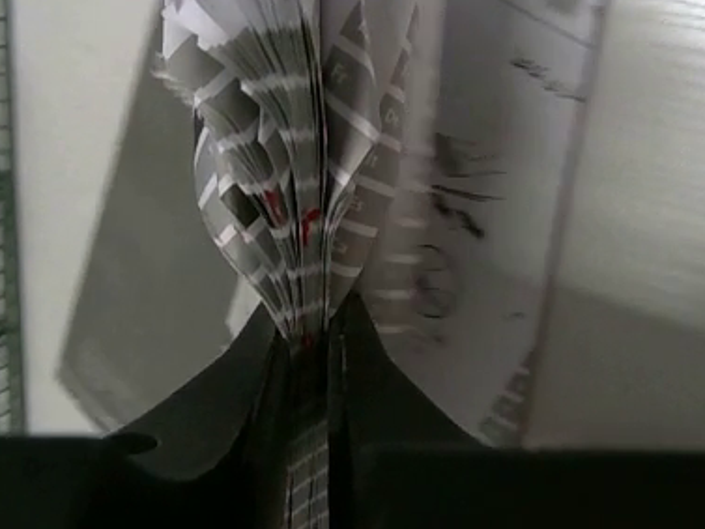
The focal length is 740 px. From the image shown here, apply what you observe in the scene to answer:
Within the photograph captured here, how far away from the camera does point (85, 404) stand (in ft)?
1.135

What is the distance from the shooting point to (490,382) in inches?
8.02

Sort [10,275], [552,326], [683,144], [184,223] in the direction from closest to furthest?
[683,144], [552,326], [184,223], [10,275]

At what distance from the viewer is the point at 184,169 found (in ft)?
0.874

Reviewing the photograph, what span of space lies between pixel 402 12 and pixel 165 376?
0.729 feet

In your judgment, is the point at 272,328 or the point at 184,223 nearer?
the point at 272,328

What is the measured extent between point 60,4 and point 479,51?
20.0cm

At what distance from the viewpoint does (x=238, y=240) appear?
0.362 feet

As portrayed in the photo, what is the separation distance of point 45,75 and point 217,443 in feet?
0.951

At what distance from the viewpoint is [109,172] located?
300 millimetres

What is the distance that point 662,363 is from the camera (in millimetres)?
173

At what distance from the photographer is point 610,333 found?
0.588ft

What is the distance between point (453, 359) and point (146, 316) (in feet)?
0.475

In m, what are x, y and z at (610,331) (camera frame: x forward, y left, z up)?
(0.179, -0.063, -0.016)

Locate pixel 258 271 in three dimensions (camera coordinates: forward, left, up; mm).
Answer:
(112, 14, -1)

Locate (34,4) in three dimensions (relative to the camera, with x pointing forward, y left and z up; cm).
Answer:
(31.4, 14.0, 11.4)

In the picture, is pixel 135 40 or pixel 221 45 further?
pixel 135 40

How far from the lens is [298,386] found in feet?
0.387

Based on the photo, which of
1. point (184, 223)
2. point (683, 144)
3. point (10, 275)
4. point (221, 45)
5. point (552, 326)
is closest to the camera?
point (221, 45)

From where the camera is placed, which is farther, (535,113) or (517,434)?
(517,434)

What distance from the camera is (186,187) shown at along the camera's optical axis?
267 millimetres

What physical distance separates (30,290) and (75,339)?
0.042 metres

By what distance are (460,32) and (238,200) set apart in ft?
0.348
